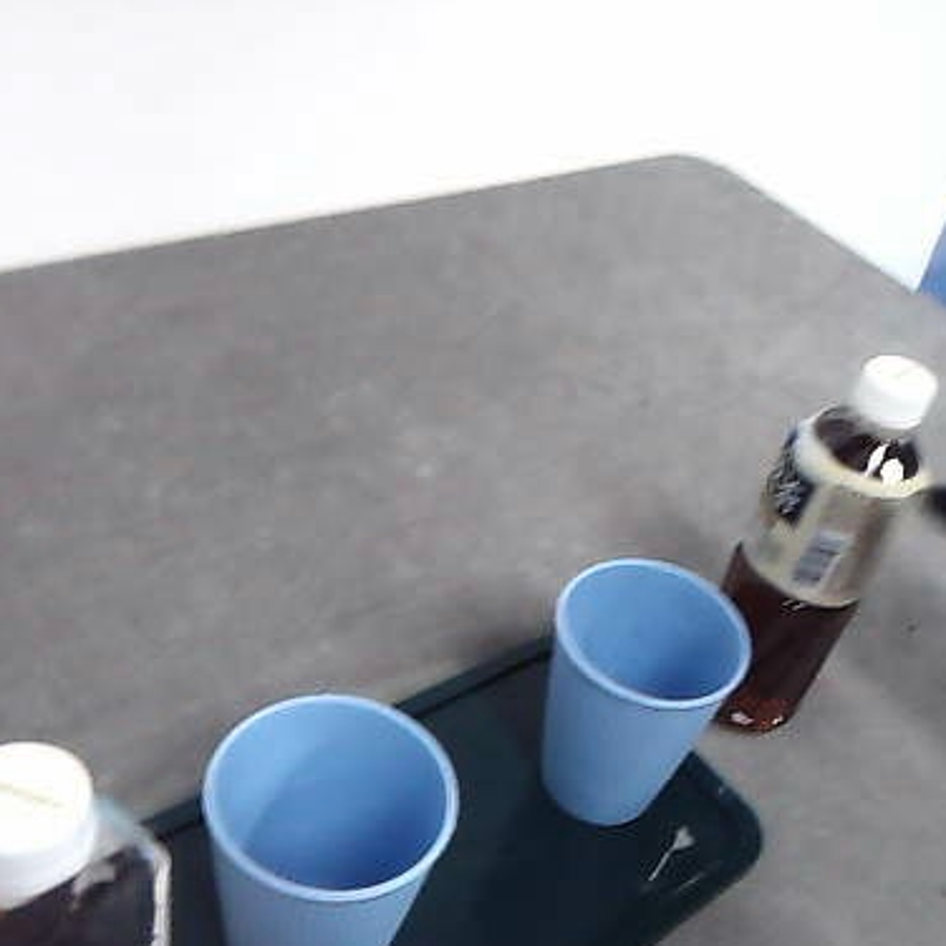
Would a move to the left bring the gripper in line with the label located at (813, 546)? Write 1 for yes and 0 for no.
0
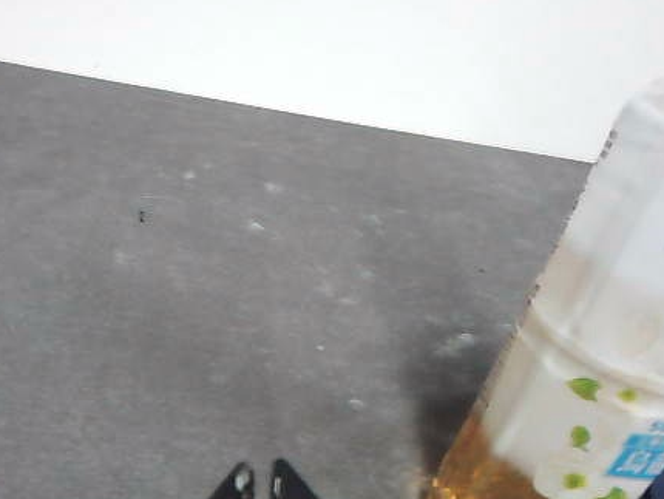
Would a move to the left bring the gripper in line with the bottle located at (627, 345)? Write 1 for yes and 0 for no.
0
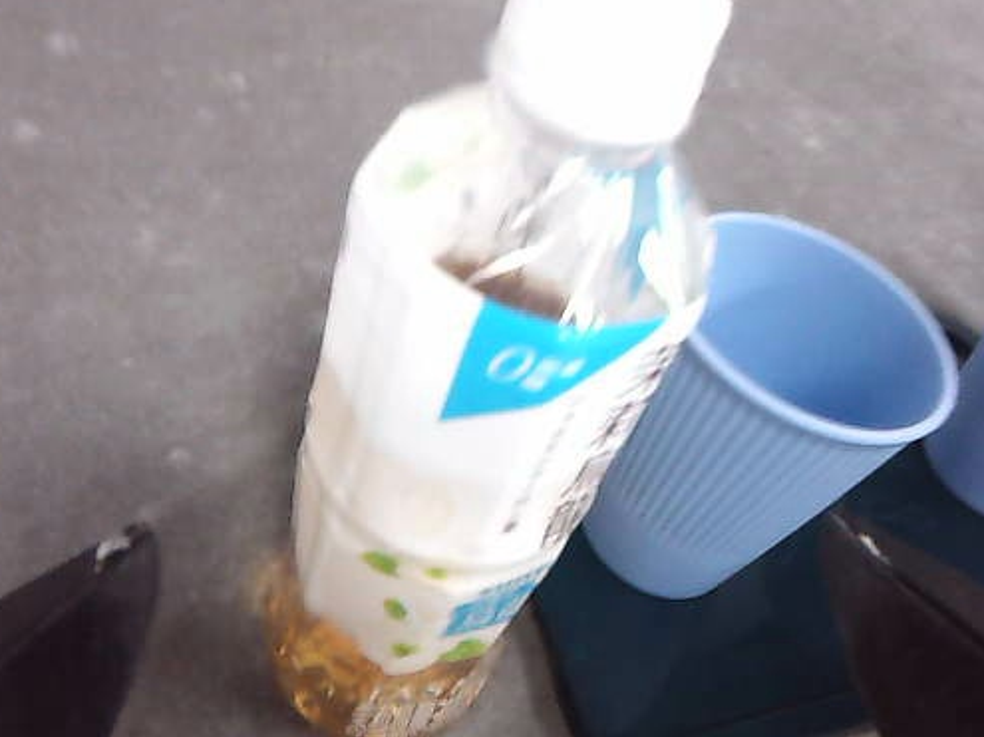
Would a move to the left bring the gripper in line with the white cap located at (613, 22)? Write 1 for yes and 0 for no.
0
